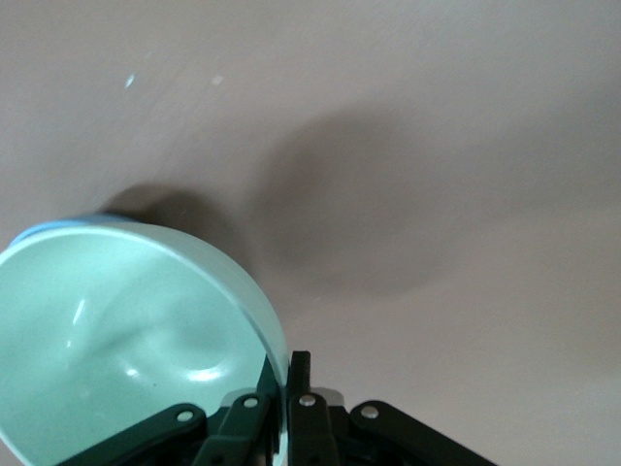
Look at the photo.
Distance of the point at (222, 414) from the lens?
11.9 centimetres
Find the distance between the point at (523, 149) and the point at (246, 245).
19.1 centimetres
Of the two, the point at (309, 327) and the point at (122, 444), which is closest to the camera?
the point at (122, 444)
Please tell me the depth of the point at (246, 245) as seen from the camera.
27.5 centimetres
